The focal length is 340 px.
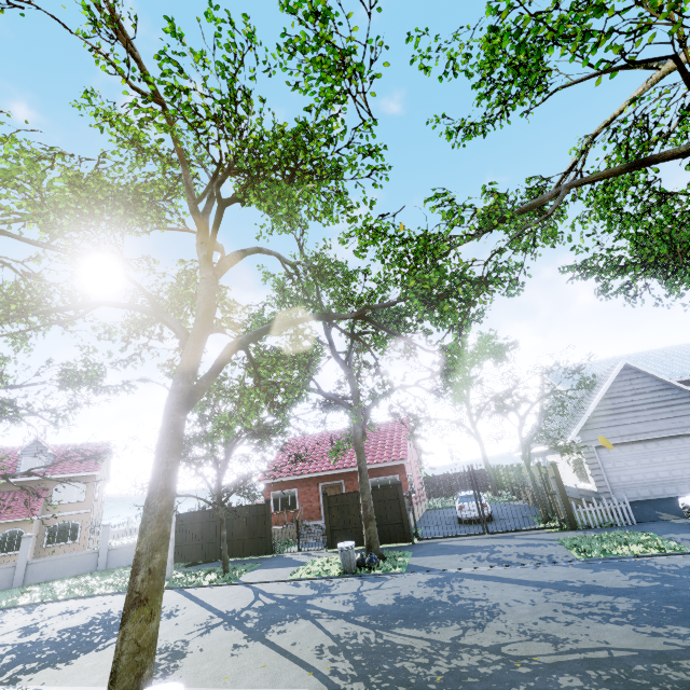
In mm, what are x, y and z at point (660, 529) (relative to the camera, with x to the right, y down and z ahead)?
(11176, 6553, 12227)

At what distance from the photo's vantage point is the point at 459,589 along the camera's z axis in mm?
9359

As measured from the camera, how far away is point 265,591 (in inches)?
460

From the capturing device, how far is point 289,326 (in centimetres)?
862

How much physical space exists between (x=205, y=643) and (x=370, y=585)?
4.87m

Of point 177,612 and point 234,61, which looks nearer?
point 234,61

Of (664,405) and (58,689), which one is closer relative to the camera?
(58,689)

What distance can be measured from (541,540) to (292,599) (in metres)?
9.37

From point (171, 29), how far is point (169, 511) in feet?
30.5

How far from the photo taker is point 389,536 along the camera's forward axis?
52.2 feet

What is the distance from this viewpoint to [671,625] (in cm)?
609

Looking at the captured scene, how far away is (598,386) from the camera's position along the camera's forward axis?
17.9 meters

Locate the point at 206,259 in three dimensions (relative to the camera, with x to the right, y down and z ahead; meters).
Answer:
(-3.52, -2.18, 8.76)

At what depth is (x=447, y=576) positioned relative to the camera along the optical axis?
10.7 meters

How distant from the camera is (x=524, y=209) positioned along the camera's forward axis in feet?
24.6

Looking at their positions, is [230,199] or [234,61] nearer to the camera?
[234,61]

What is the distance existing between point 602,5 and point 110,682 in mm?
12261

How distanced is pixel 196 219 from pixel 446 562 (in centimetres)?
1378

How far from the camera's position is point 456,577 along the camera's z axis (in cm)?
1042

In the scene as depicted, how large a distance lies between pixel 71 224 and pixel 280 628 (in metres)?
10.0

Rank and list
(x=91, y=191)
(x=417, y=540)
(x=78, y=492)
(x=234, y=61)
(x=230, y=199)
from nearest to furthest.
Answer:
(x=234, y=61) < (x=230, y=199) < (x=91, y=191) < (x=417, y=540) < (x=78, y=492)

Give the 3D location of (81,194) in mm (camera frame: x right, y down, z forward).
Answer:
(-5769, -3292, 7551)

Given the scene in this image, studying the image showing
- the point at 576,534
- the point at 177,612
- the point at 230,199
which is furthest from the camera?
the point at 576,534
